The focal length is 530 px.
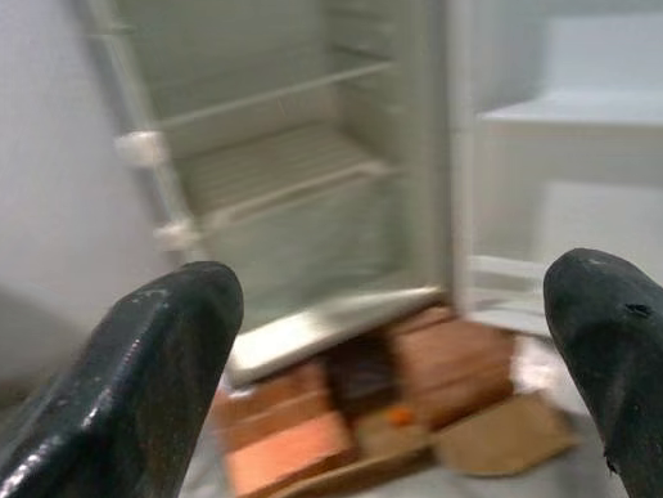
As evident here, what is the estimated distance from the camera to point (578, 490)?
0.858 meters

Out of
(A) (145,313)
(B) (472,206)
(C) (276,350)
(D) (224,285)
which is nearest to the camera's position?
(A) (145,313)

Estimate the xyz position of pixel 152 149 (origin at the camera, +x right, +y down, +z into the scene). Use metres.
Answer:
(-0.222, -0.122, 0.662)

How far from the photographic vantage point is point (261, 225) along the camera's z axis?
88.0 cm

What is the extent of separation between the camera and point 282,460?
0.927 m

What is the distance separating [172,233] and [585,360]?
0.696 meters

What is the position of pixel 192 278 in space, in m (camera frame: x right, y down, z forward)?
(-0.023, 0.005, 0.087)

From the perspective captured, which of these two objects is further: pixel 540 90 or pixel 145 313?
pixel 540 90

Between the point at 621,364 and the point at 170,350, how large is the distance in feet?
0.209

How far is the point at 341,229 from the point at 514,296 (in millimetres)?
324

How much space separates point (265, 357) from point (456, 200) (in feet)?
1.360

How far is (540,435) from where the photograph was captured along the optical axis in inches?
36.22

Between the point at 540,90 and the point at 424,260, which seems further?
the point at 424,260

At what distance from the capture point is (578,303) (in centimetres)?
8.6

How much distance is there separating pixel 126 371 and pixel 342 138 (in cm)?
95.4

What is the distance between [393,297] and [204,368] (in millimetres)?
896

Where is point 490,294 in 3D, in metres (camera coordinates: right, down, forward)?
(0.255, 0.073, 0.831)

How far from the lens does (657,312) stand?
0.229ft

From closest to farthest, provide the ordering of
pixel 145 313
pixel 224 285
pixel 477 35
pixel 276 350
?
pixel 145 313 < pixel 224 285 < pixel 477 35 < pixel 276 350

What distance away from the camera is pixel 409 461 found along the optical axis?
0.946 meters

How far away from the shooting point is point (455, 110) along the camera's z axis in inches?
28.04

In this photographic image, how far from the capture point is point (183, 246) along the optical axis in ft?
2.436

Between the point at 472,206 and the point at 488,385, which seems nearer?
the point at 472,206
